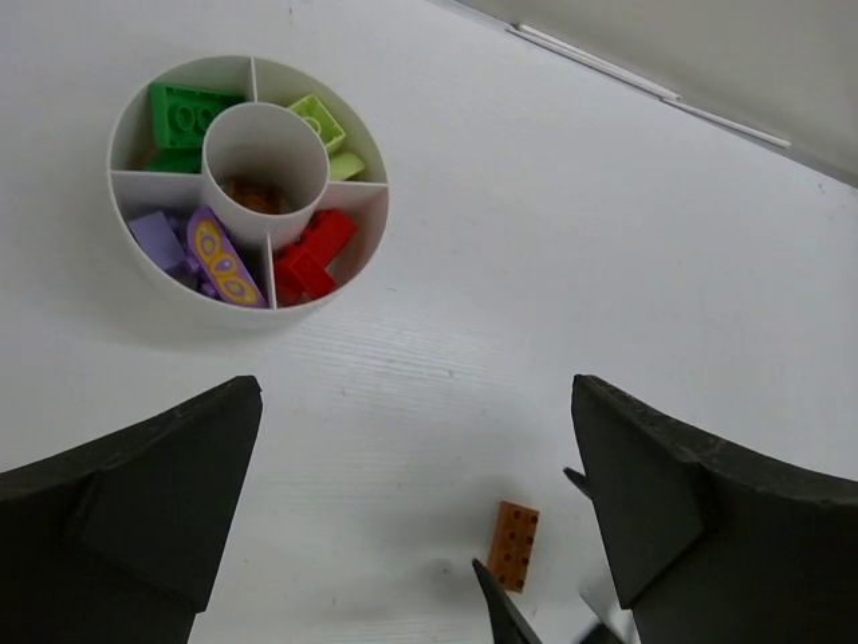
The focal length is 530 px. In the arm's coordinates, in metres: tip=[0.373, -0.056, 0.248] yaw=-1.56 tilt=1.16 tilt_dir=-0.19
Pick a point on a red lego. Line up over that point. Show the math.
Red lego: at (299, 269)
Going straight down, the gripper lands at: (281, 423)
Gap right in the image ≈ -0.007 m (measured parallel to the ground, though from here the point appears right of the landing spot)
Gap up in the image ≈ 0.084 m
Image right, in the arm's axes = (cos(yaw), sin(yaw)) = (cos(-1.56), sin(-1.56)) = (0.011, -1.000)
Image up, in the arm's axes = (-sin(yaw), cos(yaw)) = (1.000, 0.011)
Move = gap right * image right + gap up * image up = -0.007 * (0.011, -1.000) + 0.084 * (1.000, 0.011) = (0.084, 0.008) m
New position = tip + move = (0.373, -0.056) + (0.084, 0.008) = (0.457, -0.048) m
Length of the move = sqrt(0.084^2 + 0.008^2) = 0.084 m
Lined up before the move (within 0.02 m)? 0.084 >= 0.02, so no
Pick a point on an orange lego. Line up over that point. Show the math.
Orange lego: at (516, 519)
Going straight down, the gripper lands at: (281, 423)
Gap right in the image ≈ 0.181 m
Gap up in the image ≈ -0.072 m
Image right, in the arm's axes = (cos(yaw), sin(yaw)) = (cos(-1.56), sin(-1.56)) = (0.011, -1.000)
Image up, in the arm's axes = (-sin(yaw), cos(yaw)) = (1.000, 0.011)
Move = gap right * image right + gap up * image up = 0.181 * (0.011, -1.000) + (-0.072) * (1.000, 0.011) = (-0.070, -0.182) m
New position = tip + move = (0.373, -0.056) + (-0.070, -0.182) = (0.303, -0.238) m
Length of the move = sqrt((-0.070)^2 + (-0.182)^2) = 0.195 m
Lined up before the move (within 0.02 m)? 0.195 >= 0.02, so no
